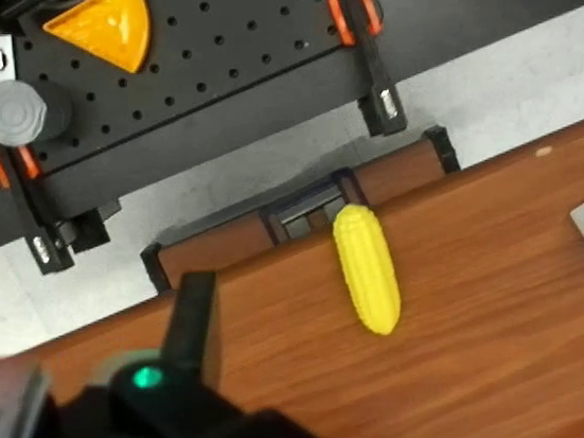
How much distance lies between the black bench @ 209,44 and the spot at pixel 218,241, point to point? I need it in cm.

68.1 cm

130 cm: is the black bench @ 209,44 farther than that from the camera?

no

Report the depth value at the spot at pixel 328,237. I need it in cm.

53.9 cm

Where along the depth axis is the spot at pixel 218,241, counting from the camera? I need it in cm.

121.3 cm

how far away is the spot at pixel 405,278 from the camera in this shot
I need it in cm.

54.3 cm

